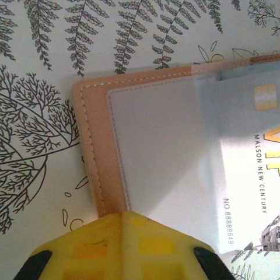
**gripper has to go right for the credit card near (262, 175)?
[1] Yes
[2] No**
[1] Yes

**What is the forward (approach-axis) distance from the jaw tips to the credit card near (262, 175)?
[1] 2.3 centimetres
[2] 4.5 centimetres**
[1] 2.3 centimetres

